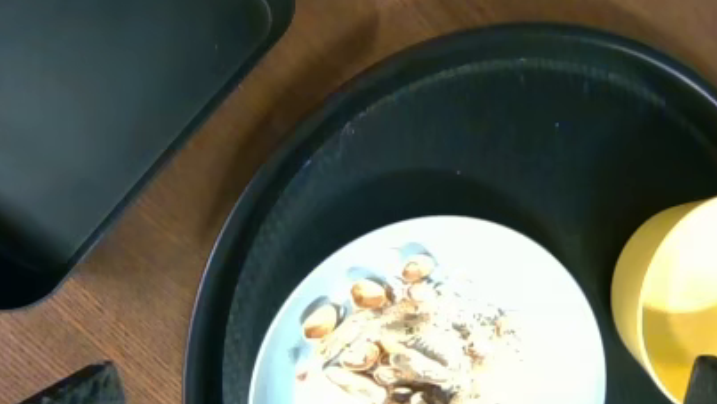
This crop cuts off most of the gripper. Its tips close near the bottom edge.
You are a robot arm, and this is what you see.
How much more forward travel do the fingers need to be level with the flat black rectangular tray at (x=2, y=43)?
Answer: 0.186 m.
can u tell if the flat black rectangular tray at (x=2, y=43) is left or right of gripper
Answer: Left.
